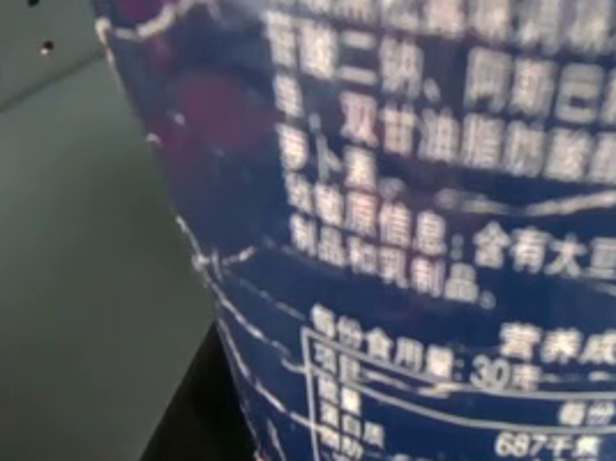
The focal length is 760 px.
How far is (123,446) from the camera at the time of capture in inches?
9.96

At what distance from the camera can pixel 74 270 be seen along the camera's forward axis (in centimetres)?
29.1

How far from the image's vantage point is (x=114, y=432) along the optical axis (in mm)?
256

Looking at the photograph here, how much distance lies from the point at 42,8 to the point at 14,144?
0.183ft

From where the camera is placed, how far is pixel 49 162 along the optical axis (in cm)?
31.7

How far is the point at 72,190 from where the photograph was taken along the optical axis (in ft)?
1.019

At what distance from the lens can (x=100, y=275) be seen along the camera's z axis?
0.952ft

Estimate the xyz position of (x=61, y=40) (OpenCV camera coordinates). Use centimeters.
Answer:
(-10.3, -8.0, 33.1)

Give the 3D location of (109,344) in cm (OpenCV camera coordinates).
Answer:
(-6.9, 4.0, 27.4)

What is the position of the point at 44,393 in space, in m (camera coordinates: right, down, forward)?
(-0.088, 0.055, 0.263)

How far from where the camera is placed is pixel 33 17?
315 millimetres

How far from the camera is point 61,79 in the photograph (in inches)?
13.47

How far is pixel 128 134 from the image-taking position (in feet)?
1.075
